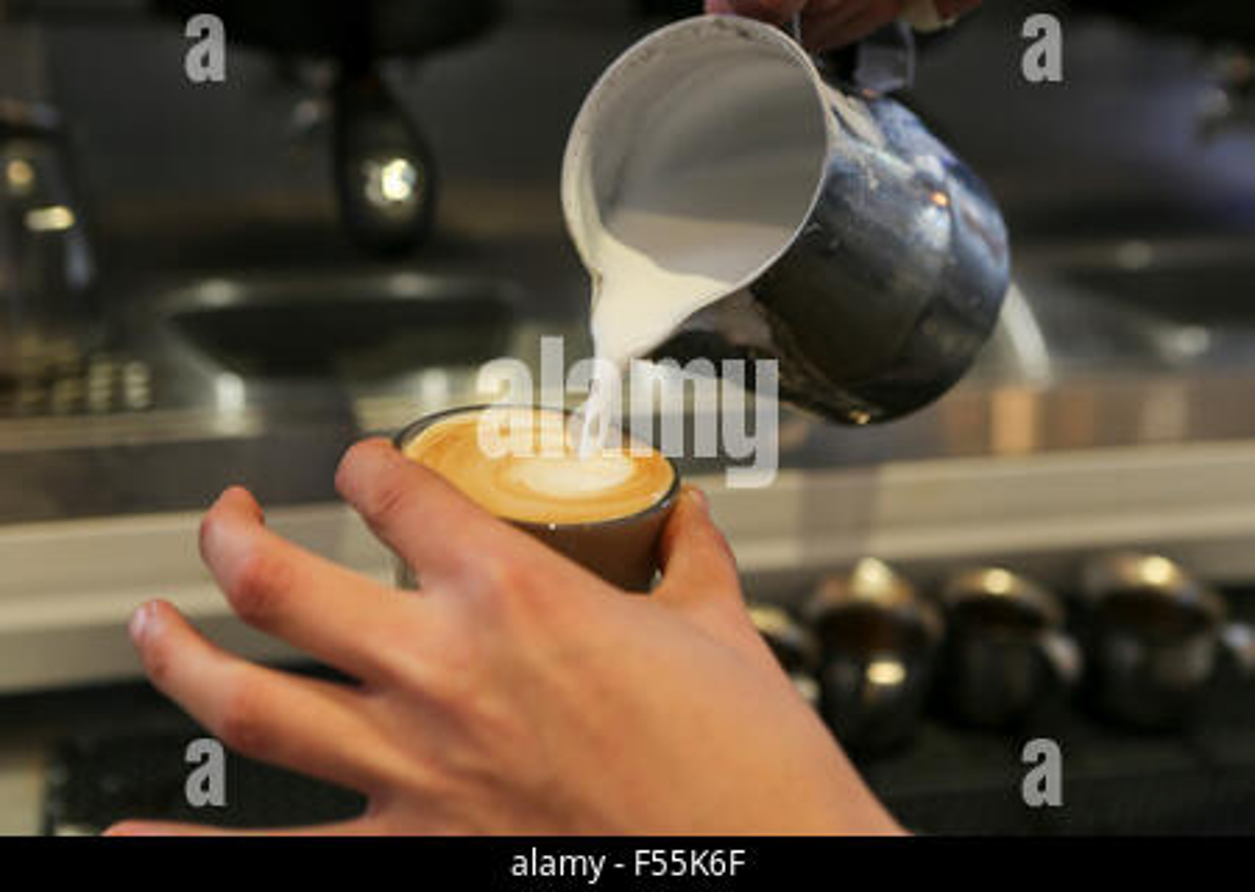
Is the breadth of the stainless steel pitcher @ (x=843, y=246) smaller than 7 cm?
No.
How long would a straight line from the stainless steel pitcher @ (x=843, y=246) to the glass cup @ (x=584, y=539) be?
11.6 cm.
